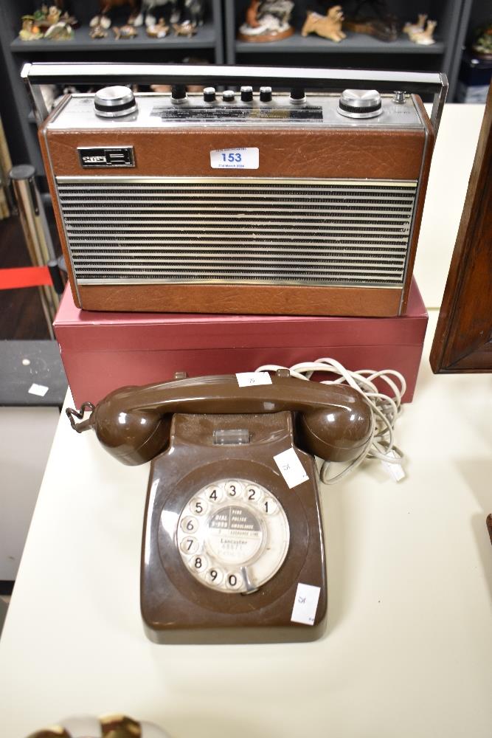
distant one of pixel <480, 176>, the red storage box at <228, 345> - the red storage box at <228, 345>
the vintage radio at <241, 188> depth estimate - 782mm
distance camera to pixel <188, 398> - 781mm
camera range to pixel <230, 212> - 795mm
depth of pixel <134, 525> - 813mm
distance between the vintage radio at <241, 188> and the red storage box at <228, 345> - 145mm
